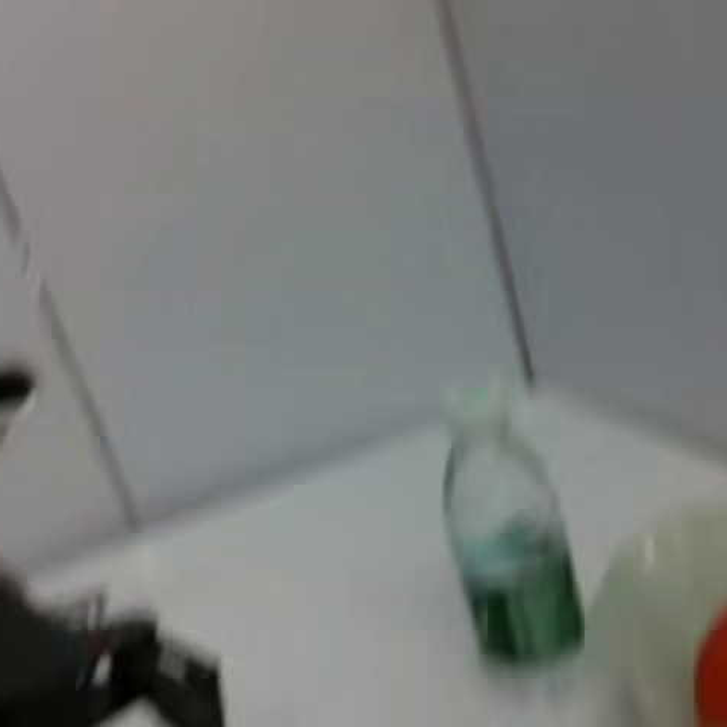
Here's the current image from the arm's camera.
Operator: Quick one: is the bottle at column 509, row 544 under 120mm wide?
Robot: Yes
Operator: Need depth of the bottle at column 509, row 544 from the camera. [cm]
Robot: 45cm
